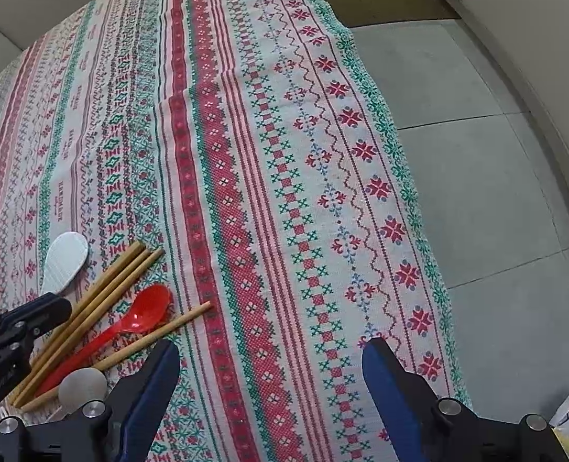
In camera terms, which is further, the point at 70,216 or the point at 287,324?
the point at 70,216

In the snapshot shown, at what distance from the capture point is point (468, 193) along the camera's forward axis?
1.675 feet

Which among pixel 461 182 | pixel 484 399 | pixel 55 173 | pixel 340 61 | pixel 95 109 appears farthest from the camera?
pixel 461 182

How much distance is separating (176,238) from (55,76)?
0.351m

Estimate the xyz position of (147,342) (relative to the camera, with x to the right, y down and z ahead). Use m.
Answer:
(-0.094, 0.076, 0.199)

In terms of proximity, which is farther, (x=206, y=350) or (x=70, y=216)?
(x=70, y=216)

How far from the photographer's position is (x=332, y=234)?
7.83 inches

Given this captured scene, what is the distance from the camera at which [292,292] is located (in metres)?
0.195

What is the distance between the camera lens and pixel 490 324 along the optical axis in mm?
447

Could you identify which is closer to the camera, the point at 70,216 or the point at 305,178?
the point at 305,178

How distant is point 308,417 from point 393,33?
790mm

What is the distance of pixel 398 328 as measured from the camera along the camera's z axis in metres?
0.176

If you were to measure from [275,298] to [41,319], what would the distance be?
164 mm

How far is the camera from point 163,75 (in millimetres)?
274

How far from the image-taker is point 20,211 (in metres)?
0.263

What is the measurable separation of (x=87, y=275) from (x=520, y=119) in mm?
788

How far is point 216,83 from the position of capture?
0.800 ft

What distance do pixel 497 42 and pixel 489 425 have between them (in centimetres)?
75.8

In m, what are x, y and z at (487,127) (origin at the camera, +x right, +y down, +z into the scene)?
(0.408, -0.218, 0.537)

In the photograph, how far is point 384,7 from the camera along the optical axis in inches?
26.46

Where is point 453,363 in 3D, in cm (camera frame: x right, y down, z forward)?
(10.8, 8.1, 17.1)

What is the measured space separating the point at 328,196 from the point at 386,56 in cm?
58.8

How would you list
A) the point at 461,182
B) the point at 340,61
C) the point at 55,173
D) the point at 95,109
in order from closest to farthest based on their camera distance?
the point at 340,61 < the point at 55,173 < the point at 95,109 < the point at 461,182
